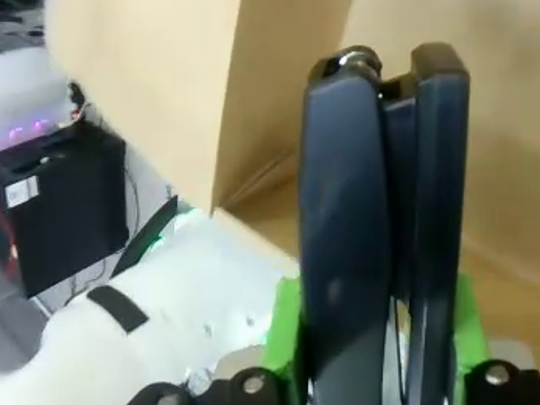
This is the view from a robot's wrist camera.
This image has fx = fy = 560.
1. The black stapler at [386, 203] — depth in centimetres? Just the number.
11.0
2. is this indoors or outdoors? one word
indoors
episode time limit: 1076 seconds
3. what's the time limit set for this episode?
1076 seconds
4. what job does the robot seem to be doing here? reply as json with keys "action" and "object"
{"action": "holding and moving", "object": "stapler"}
5. Give me the depth of pixel [251, 17]. Report lengths in centimetres. Just the number.
21.8
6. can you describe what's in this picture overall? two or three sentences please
a gripper with bright green fingers is holding a dark stapler up close to the camera. behind it is an open cardboard box, and off to the left there's a rounded white piece of equipment with a black strip on it. further back you can see a black box-shaped unit with some cables and small purple lights near it.
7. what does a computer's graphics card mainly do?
it handles the work of rendering images and video so they can be shown on a screen.
8. Need depth of pixel [501, 165] from the camera. Report lengths in centimetres. Just the number.
24.8
